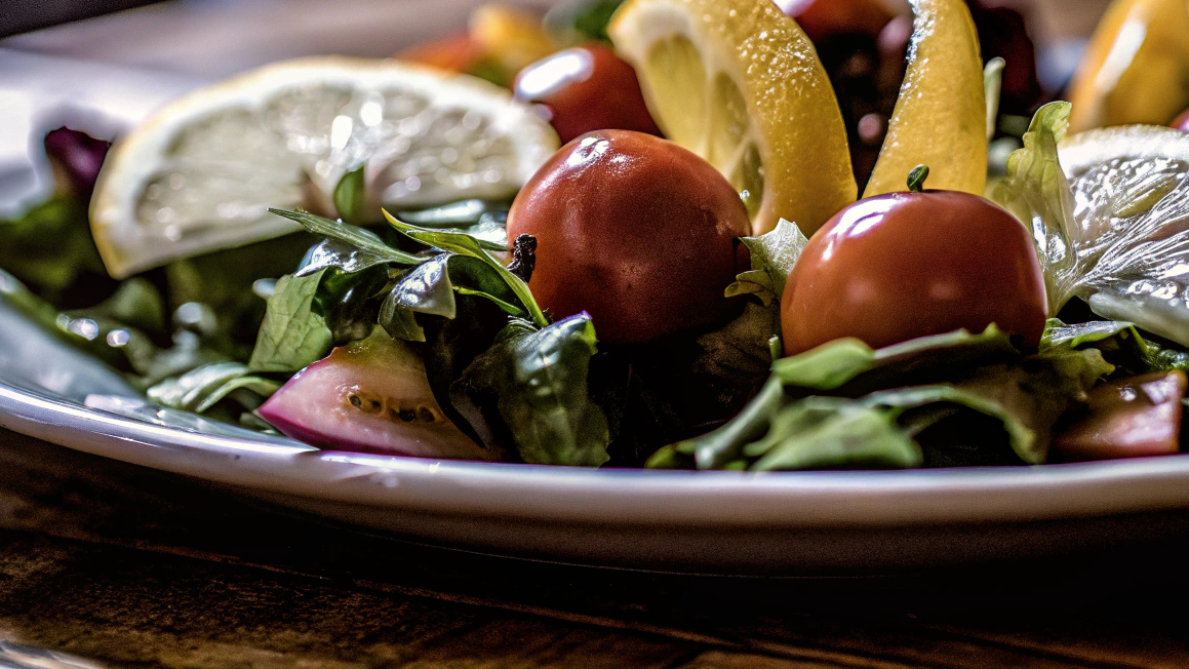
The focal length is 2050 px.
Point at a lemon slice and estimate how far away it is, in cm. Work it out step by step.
Pixel: (307, 154)
Endpoints: (92, 198), (533, 113)
Apparent size = sqrt((533 - 92)^2 + (198 - 113)^2) = 449 px
Real size: about 6.5 cm
Depth = focal length * real size / apparent size = 2050 * 6.5 / 449 = 29.7 cm
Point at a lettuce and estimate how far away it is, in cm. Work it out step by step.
Pixel: (1044, 201)
Endpoints: (1038, 109), (1057, 313)
Apparent size = sqrt((1057 - 1038)^2 + (313 - 109)^2) = 205 px
Real size: about 2.4 cm
Depth = focal length * real size / apparent size = 2050 * 2.4 / 205 = 24.0 cm
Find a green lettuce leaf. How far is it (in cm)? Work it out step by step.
Pixel: (886, 410)
Endpoints: (647, 462), (1110, 370)
Apparent size = sqrt((1110 - 647)^2 + (462 - 370)^2) = 472 px
Real size: about 4.7 cm
Depth = focal length * real size / apparent size = 2050 * 4.7 / 472 = 20.4 cm
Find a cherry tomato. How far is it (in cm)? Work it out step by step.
Pixel: (915, 272)
Endpoints: (786, 285), (1038, 263)
Apparent size = sqrt((1038 - 786)^2 + (285 - 263)^2) = 253 px
Real size: about 2.7 cm
Depth = focal length * real size / apparent size = 2050 * 2.7 / 253 = 21.9 cm
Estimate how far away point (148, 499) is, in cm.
23.3
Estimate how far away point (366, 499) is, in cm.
19.8
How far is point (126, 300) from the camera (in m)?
0.294
